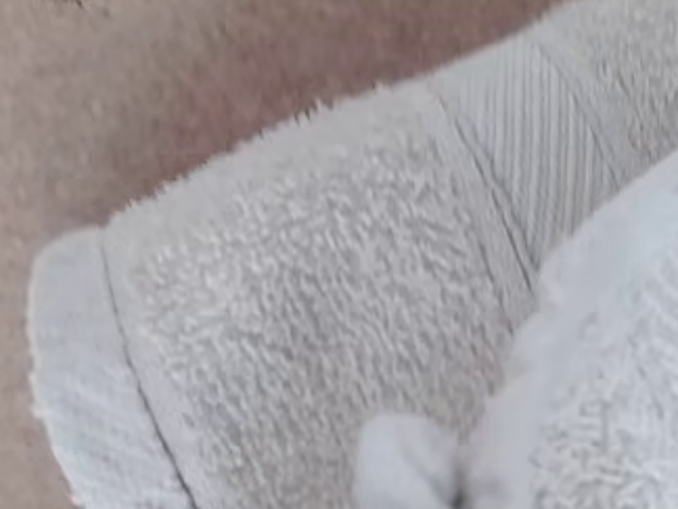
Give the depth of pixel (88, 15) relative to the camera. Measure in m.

0.202 m

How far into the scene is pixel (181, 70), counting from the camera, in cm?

20.0 cm

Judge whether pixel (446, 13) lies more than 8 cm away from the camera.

yes

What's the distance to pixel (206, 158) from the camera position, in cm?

19.9 cm

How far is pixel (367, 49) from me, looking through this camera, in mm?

198 mm

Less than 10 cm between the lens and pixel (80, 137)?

no

